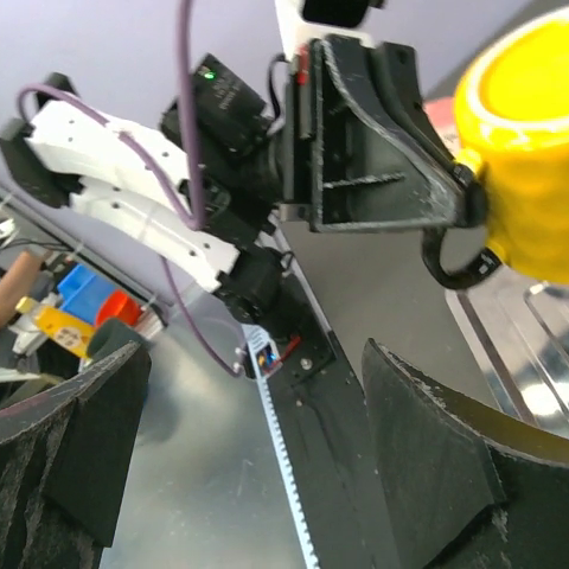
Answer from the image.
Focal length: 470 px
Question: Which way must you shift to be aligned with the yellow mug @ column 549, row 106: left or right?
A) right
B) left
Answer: A

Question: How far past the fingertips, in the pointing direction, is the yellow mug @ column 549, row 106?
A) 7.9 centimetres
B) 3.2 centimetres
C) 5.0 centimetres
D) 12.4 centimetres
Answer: A

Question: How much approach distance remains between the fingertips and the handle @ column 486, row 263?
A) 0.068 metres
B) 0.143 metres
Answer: A

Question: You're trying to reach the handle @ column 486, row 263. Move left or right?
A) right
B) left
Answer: A

